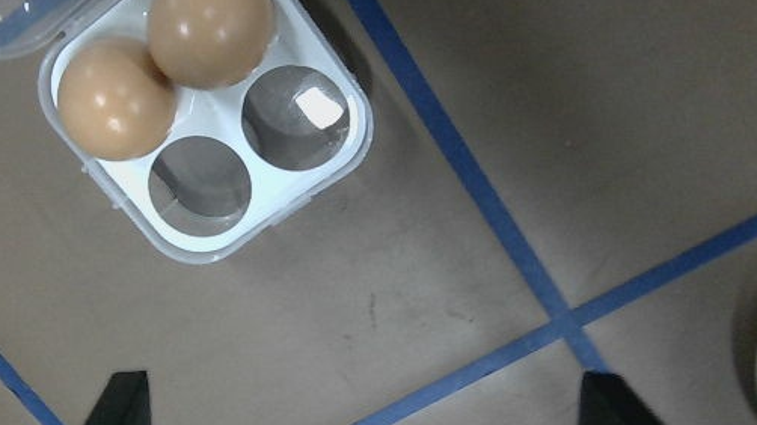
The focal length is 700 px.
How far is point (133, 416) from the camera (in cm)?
13.0
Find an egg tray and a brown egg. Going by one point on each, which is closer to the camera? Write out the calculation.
Egg tray: pixel (254, 146), depth ~ 26.6 cm
Brown egg: pixel (211, 12), depth ~ 22.4 cm
Depths: 22.4 < 26.6
Closer to the camera: brown egg
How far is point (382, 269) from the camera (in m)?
0.307
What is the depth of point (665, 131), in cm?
28.0
